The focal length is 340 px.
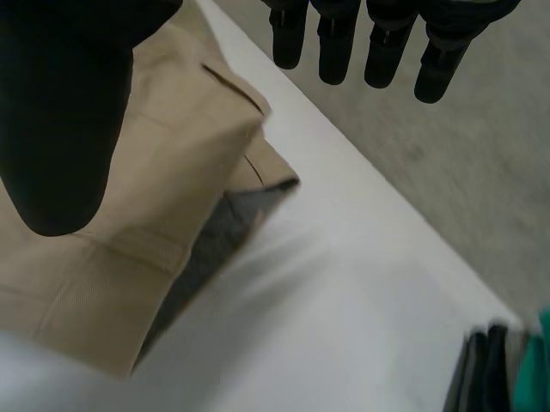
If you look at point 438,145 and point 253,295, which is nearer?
point 253,295

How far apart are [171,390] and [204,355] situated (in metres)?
0.029

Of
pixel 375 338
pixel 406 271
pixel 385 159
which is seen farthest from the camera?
pixel 385 159

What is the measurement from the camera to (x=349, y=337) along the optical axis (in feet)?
0.972

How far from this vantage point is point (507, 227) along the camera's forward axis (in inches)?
22.03

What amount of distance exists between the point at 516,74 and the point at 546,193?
19.1cm

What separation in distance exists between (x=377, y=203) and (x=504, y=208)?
21.7cm

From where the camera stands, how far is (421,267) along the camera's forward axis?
47.5 centimetres

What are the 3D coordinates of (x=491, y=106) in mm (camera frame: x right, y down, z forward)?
(355, -156, 541)

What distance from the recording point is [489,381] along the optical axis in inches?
12.11

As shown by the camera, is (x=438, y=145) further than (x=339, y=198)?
Yes

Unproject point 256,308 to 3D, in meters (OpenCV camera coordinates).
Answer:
(-0.012, 0.081, 0.260)

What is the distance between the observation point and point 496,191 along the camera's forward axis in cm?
56.0

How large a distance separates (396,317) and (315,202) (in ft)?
0.522

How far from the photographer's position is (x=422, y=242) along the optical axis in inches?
21.37

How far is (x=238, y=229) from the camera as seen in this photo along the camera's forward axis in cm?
30.5

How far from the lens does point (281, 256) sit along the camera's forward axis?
0.318m
